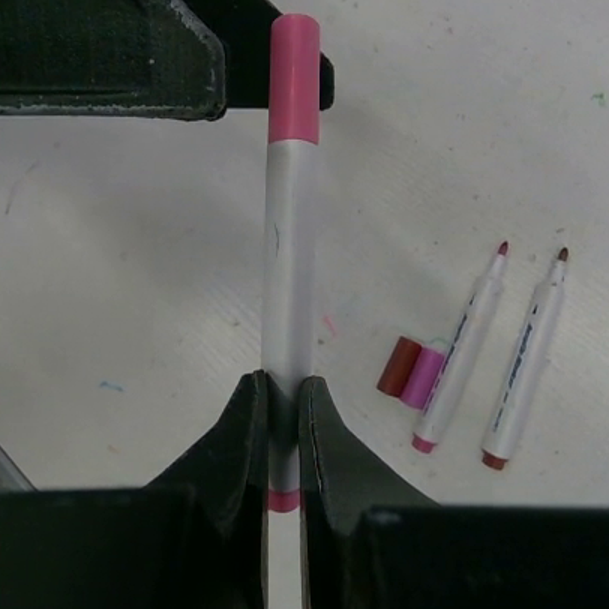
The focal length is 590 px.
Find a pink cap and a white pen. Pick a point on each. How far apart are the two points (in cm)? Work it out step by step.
Pink cap: at (296, 33), depth ≈ 14.6 cm
White pen: at (509, 419), depth ≈ 27.9 cm
Difference across the image ≈ 16.4 cm
Depth difference = 27.9 - 14.6 = 13.3 cm
Total distance = √(difference across the image² + depth difference²) = √(16.4² + 13.3²) = 21.1 cm
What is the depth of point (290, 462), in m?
0.14
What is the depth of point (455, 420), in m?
0.29
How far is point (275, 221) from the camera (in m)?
0.14
